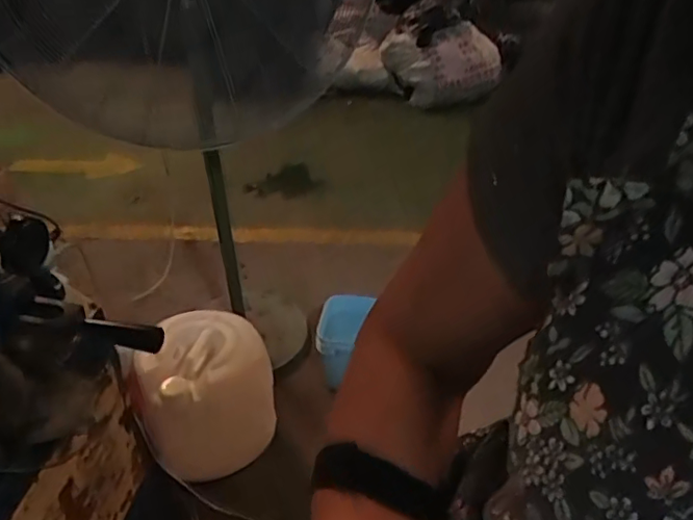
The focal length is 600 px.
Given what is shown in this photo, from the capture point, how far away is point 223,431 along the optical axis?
4.602 feet

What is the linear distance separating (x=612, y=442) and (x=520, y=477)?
5.3 cm

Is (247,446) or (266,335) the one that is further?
(266,335)

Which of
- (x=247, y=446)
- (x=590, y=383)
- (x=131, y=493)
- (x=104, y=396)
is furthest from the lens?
(x=247, y=446)

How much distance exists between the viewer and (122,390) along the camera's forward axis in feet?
3.633

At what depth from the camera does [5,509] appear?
30.93 inches

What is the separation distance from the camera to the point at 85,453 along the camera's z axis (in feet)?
3.155

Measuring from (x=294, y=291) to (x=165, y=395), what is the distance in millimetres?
904

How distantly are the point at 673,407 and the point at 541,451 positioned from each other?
0.062 meters

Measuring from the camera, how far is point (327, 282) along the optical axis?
2.226 m

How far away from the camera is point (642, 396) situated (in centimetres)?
19.6

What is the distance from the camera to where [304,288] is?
217.4 cm

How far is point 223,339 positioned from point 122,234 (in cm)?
111.4

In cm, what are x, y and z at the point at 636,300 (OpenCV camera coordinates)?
(9.7, 1.3, 20.1)

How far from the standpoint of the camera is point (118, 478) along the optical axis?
1.087 m

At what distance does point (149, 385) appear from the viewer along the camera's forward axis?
1.363 meters

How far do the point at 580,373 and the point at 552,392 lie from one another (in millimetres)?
17

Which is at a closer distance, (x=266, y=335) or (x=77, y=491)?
(x=77, y=491)

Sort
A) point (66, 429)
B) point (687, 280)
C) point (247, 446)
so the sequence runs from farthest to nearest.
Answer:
point (247, 446), point (66, 429), point (687, 280)

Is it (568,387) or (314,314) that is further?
(314,314)

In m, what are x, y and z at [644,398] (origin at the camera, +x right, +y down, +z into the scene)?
(0.098, 0.045, 0.196)

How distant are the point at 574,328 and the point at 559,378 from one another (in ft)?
0.070

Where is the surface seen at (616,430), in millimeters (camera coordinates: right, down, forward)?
(92, 58, 203)
